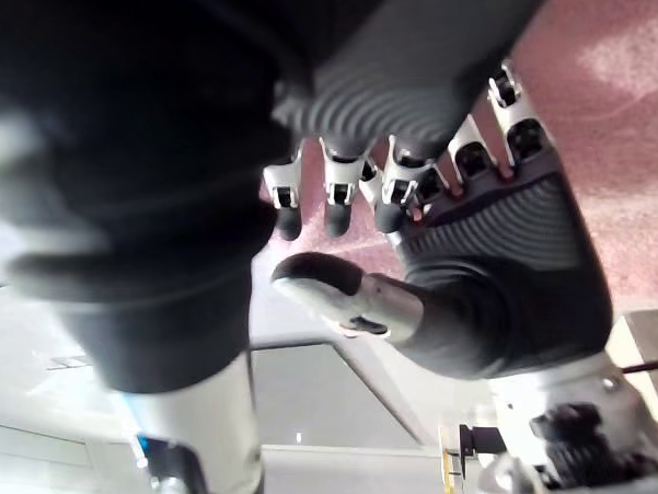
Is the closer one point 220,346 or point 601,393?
point 220,346

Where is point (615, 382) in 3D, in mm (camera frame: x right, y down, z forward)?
(147, 70, 168)

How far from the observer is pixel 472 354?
0.16m

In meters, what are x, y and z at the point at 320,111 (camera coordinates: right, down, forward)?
(-0.002, -0.033, 0.081)

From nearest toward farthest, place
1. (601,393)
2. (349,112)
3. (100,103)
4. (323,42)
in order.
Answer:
(100,103) < (323,42) < (349,112) < (601,393)

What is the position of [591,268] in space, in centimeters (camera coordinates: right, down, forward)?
(12.8, 1.1, 16.4)

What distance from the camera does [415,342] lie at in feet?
0.47

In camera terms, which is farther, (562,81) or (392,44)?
(562,81)

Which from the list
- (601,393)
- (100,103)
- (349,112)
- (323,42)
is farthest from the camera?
(601,393)

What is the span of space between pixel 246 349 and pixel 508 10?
0.09 meters

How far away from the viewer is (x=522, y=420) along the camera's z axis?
0.18 meters

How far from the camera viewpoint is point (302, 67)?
0.06m

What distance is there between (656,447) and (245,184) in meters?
0.24

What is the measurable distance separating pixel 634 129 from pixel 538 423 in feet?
0.55

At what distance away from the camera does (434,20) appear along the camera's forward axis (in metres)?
0.07

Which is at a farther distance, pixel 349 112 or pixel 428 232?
pixel 428 232

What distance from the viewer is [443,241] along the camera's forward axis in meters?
0.18

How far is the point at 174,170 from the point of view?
0.05 m

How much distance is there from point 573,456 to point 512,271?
0.325ft

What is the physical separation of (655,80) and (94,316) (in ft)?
0.81

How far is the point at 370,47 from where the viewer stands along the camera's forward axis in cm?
6.9

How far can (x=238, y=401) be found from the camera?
7.7cm

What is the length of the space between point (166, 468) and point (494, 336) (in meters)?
0.15
